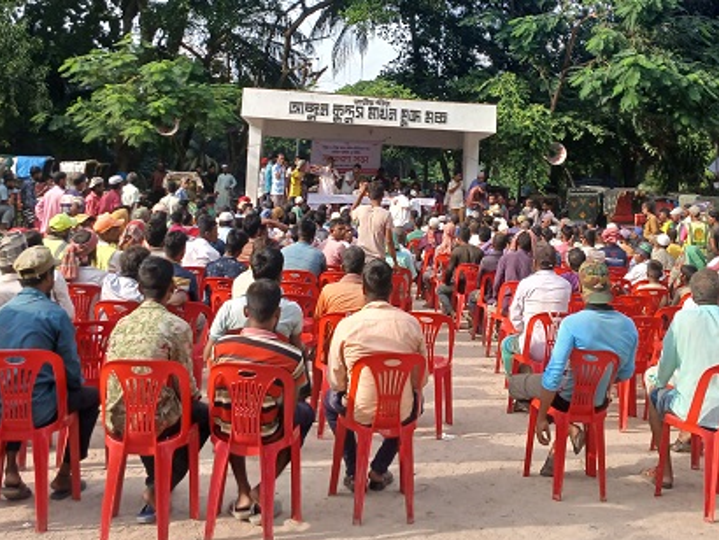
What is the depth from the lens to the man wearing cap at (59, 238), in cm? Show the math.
Edges: (73, 217), (55, 258)
Physical span parallel to the image plane ~ 35.4 cm
Span in the image = sqrt((73 - 55)**2 + (258 - 217)**2) = 45 px
Focal length ~ 950 px
Distance from the camera = focal length * physical span / span in the image = 950 * 35.4 / 45 = 747.3 cm
